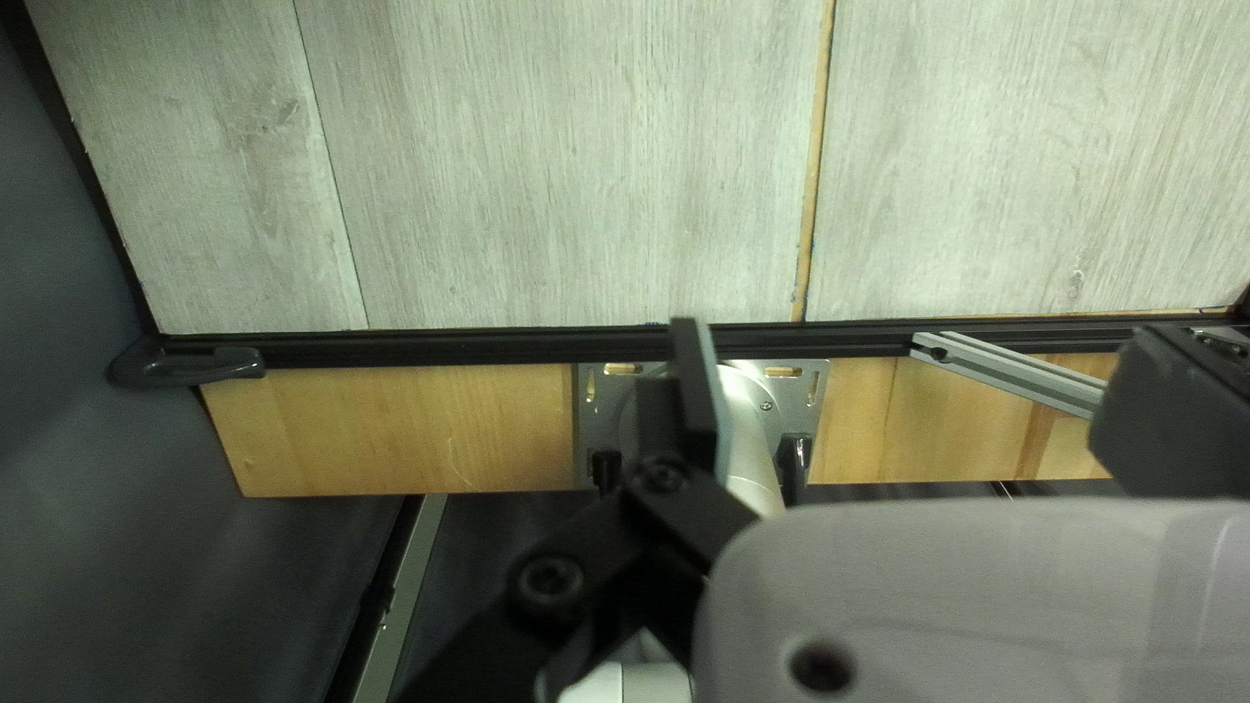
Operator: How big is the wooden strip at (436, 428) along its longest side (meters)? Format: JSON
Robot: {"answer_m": 0.284}
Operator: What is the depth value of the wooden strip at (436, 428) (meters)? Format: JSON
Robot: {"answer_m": 0.556}
